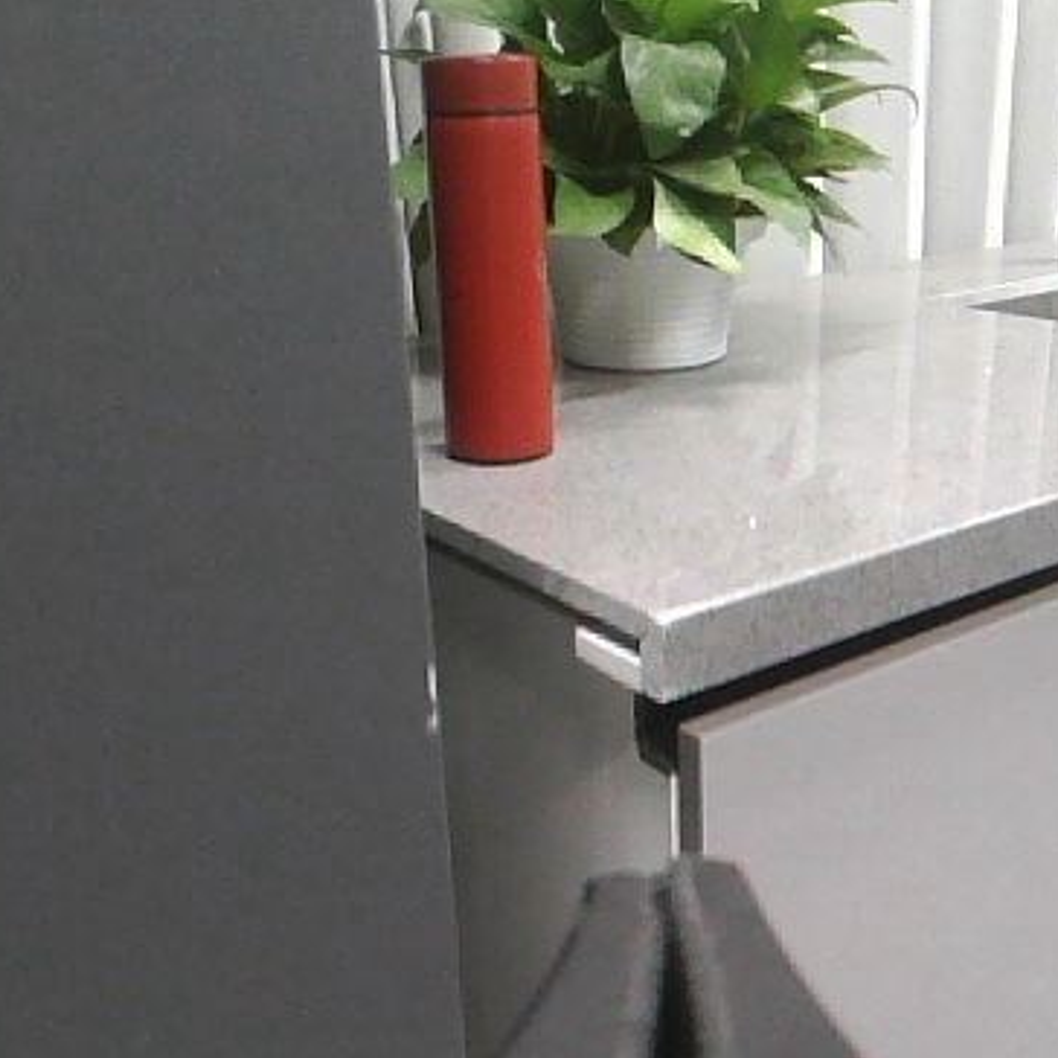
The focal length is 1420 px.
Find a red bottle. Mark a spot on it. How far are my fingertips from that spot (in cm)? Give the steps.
Where the fingertips would meet: pixel (676, 955), depth ≈ 11.7 cm
Red bottle: pixel (489, 257), depth ≈ 82.2 cm
Forward = object depth - fingertip depth = 82.2 - 11.7 = 70.5 cm
Right of the fingertips ≈ -10.4 cm
Down from the fingertips ≈ -21.2 cm
Straight-line distance = sqrt(forward^2 + right^2 + down^2) = sqrt(70.5^2 + (-10.4)^2 + (-21.2)^2) = 74.3 cm
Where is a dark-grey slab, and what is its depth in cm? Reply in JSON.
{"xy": [50, 603], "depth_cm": 36.9}
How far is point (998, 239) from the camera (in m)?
1.652
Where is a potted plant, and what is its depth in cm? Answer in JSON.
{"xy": [643, 106], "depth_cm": 93.6}
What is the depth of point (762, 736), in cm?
69.4
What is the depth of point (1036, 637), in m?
0.819
